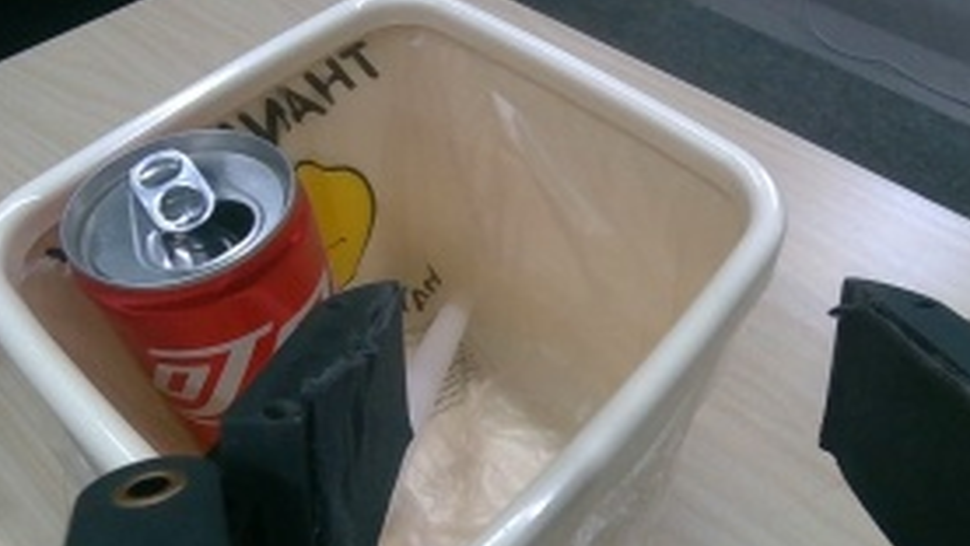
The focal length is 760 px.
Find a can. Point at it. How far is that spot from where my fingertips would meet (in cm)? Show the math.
Where the fingertips would meet: at (608, 320), depth: about 11.2 cm
Can: at (190, 243), depth: about 17.7 cm
Ahead = object depth - fingertip depth = 17.7 - 11.2 = 6.5 cm
Right of the fingertips: about -9.2 cm
Down from the fingertips: about -1.4 cm
Total distance = sqrt(ahead^2 + right^2 + down^2) = sqrt(6.5^2 + (-9.2)^2 + (-1.4)^2) = 11.4 cm
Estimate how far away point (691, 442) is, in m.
0.314
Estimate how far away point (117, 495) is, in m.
0.063
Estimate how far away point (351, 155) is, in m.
0.273
